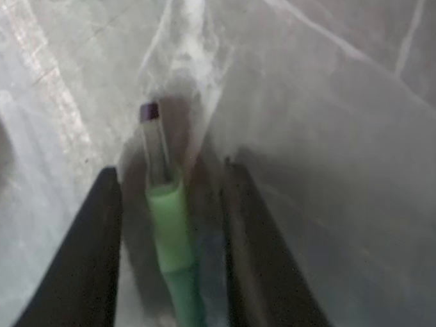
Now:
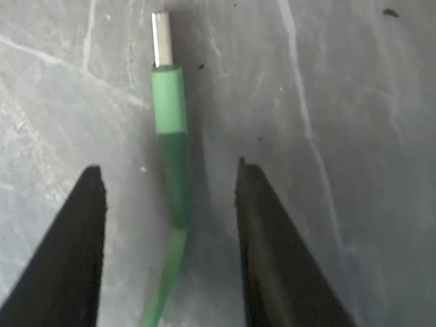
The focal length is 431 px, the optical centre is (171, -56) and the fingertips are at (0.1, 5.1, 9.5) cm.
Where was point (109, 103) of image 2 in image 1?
[422, 127]
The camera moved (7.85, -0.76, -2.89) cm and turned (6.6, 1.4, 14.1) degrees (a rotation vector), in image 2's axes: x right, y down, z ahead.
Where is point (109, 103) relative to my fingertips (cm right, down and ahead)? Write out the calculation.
Match in image 1: (422, 127)
Lens distortion: small
Corrected for the turn = (422, 127) rotated by (-6.6, -1.4, -14.1) degrees = (464, 115)
Shift in x = 464 - 109 = 355 px
Pixels from centre = 464 - 171 = 293 px
Depth = (focal length * move right - pixels from centre * move ahead) / shift = (431 * 7.85 - 293 * (-2.89)) / 355 = (3383.35 - (-846.77)) / 355 = 4230.12 / 355 = 11.9 cm
Right of the camera: about -1.7 cm
Down from the camera: about 4.1 cm
From the fingertips = (right, down, depth) - fingertips = (-1.7, 4.1, 11.9) - (0.1, 5.1, 9.5) = (-1.8, -1.0, 2.4) cm
If I closed now, would that point be between the fingertips? no
